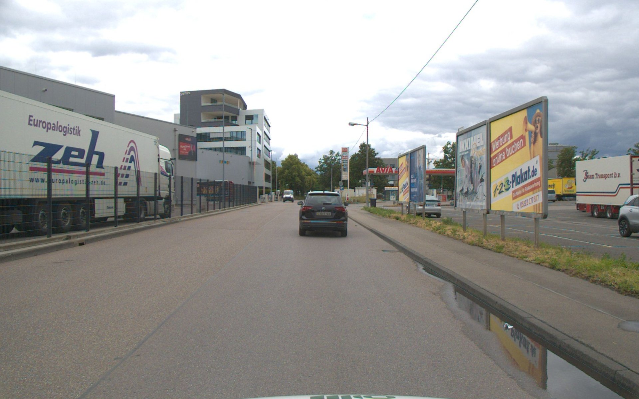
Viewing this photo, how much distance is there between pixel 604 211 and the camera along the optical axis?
3795 centimetres

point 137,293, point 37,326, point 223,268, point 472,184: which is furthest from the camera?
point 472,184

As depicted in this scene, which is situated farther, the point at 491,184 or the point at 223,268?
the point at 491,184

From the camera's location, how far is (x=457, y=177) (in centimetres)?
2016

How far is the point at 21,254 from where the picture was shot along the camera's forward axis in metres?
12.1

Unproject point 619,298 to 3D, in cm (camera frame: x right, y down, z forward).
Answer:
(408, 135, 743)

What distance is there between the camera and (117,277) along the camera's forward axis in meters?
9.69

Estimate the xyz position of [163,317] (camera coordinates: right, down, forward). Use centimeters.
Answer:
(-201, 144, 670)

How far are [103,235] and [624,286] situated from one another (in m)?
15.0

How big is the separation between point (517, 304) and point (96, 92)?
44.9 metres

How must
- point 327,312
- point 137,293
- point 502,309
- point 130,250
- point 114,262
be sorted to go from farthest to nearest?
1. point 130,250
2. point 114,262
3. point 137,293
4. point 502,309
5. point 327,312

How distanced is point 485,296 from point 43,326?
610 centimetres

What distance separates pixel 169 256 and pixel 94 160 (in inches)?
369

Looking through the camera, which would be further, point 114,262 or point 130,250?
point 130,250

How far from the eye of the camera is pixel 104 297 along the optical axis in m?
7.89

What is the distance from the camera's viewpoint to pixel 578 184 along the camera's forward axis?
135ft

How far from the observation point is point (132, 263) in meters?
11.6

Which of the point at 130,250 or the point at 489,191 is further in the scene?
the point at 489,191

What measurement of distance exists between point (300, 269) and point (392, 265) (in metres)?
2.29

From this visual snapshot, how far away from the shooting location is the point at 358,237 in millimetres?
19145

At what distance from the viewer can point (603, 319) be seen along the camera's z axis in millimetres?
6294

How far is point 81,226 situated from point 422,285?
14630 mm

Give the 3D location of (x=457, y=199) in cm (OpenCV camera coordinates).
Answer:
(497, 13, 2018)
